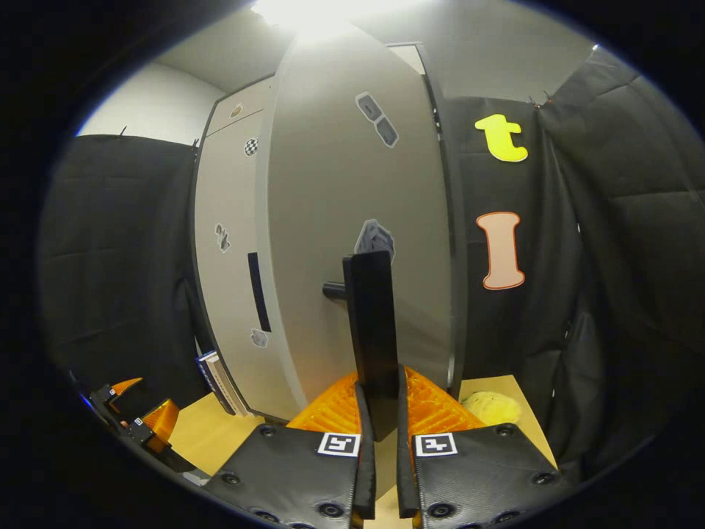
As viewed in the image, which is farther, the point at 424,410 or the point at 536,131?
the point at 536,131

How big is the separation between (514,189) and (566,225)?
243 mm

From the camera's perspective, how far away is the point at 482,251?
0.720m

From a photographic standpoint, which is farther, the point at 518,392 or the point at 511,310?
the point at 511,310

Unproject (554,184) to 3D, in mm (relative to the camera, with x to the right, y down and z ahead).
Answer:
(718, -349, 581)

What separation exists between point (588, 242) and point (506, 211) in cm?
32.8

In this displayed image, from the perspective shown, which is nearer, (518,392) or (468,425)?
(468,425)

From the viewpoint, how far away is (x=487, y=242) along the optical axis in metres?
0.714

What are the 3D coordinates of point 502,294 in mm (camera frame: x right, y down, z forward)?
(517, 120, 695)

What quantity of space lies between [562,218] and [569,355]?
0.569 m

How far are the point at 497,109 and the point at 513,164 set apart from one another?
343 millimetres

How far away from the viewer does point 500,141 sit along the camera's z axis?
0.672 metres

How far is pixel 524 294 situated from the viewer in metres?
0.657

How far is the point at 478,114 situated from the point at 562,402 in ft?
4.448

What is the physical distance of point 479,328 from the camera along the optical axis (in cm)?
73.1

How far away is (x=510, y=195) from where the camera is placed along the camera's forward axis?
2.207 feet

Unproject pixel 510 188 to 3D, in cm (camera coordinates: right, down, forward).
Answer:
(55.3, -32.0, 67.2)

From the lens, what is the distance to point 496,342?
2.309 feet

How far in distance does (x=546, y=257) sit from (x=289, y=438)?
0.890m

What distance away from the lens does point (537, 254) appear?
2.078 ft

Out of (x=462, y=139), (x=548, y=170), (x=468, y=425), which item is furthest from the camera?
(x=462, y=139)

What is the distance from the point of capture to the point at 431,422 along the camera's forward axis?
0.067m

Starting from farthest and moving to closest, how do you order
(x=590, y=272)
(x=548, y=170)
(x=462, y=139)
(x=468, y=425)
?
(x=462, y=139) > (x=548, y=170) > (x=590, y=272) > (x=468, y=425)
